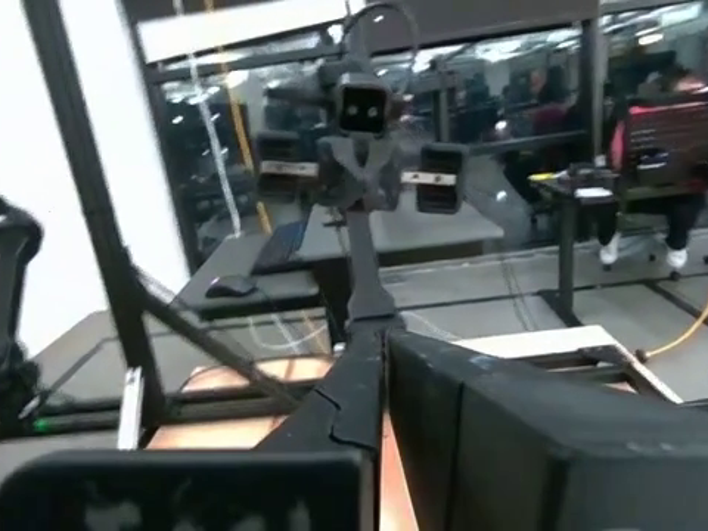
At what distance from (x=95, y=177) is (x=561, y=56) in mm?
3507

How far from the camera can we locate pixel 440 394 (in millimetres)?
68

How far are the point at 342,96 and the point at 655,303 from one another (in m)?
2.942

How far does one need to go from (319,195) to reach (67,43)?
1.401ft

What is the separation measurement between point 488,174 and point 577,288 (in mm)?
1060

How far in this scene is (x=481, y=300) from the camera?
304.2 cm

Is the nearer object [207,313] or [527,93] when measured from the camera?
[207,313]

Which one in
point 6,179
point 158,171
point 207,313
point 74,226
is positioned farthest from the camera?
point 158,171

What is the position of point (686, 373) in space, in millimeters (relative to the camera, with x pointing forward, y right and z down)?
(2094, 1439, 470)

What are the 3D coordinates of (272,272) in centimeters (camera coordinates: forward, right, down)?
(117.9, -20.3, 1.6)

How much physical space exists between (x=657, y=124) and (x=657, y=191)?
289mm

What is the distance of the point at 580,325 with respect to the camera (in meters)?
2.622

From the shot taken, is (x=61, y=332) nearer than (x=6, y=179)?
No

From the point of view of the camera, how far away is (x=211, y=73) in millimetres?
3286

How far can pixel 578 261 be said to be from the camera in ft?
11.393

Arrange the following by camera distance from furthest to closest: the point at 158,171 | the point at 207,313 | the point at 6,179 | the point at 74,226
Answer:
the point at 158,171, the point at 74,226, the point at 6,179, the point at 207,313

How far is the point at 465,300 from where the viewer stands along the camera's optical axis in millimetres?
3069

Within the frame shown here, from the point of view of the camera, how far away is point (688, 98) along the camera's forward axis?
77.93 inches

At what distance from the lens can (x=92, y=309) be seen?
10.778ft

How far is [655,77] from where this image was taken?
3.309m

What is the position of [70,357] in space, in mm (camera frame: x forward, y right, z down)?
(2891, -1759, 571)

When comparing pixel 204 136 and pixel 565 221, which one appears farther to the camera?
pixel 204 136

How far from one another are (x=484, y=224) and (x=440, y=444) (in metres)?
1.102
